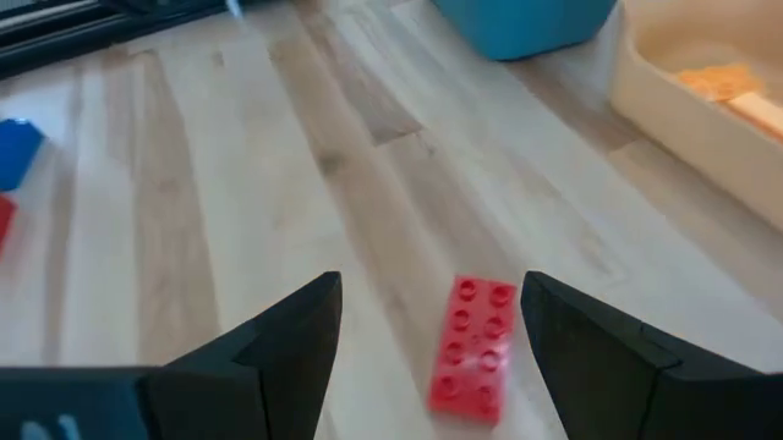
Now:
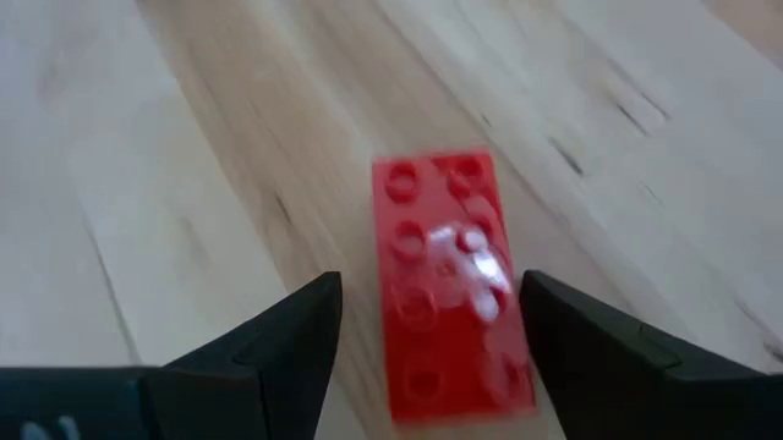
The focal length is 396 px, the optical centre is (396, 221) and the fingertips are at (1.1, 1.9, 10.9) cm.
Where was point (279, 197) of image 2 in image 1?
[399, 297]
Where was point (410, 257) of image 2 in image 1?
[459, 327]
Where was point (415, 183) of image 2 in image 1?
[472, 292]
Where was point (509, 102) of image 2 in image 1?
[532, 255]
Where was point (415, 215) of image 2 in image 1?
[468, 308]
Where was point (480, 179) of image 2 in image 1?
[506, 299]
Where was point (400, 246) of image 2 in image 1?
[456, 320]
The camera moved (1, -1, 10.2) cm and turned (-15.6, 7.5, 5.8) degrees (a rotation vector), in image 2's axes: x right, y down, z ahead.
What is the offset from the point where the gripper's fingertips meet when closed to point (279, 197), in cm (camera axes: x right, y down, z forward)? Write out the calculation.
In image 1: (399, 297)
Lens distortion: small
Without the rotation = (399, 297) rotated by (15.6, -7.5, -5.8) degrees = (349, 190)
Disparity in x = 349 - 279 = 70 px
Pixels from centre = 349 - 396 = -47 px
Depth = (focal length · move right - pixels from centre · move ahead) / disparity = (396 · 1 - (-47) · 10.2) / 70 = (396 - (-479.4)) / 70 = 875.4 / 70 = 12.5 cm
Right of the camera = (x - centre x) · depth / focal length = (279 - 396) · 12.5 / 396 = -3.7 cm
Down from the camera = (y - centre y) · depth / focal length = (197 - 221) · 12.5 / 396 = -0.8 cm
Offset = (right, down, depth) - fingertips = (-3.7, -0.8, 12.5) - (1.1, 1.9, 10.9) = (-4.8, -2.7, 1.6) cm
Between the fingers? no
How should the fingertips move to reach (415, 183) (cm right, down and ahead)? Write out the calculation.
In image 1: (472, 292)
Lens distortion: small
Without the rotation = (472, 292) rotated by (15.6, -7.5, -5.8) degrees = (420, 178)
Disparity in x = 420 - 415 = 5 px, too small to triangulate
Estimated depth ≈ 10.1 cm
Right of the camera = (x - centre x) · depth / focal length = (415 - 396) · 10.1 / 396 = 0.5 cm
Down from the camera = (y - centre y) · depth / focal length = (183 - 221) · 10.1 / 396 = -1.0 cm
Offset = (right, down, depth) - fingertips = (0.5, -1.0, 10.1) - (1.1, 1.9, 10.9) = (-0.6, -2.9, -0.8) cm
Between the fingers? no
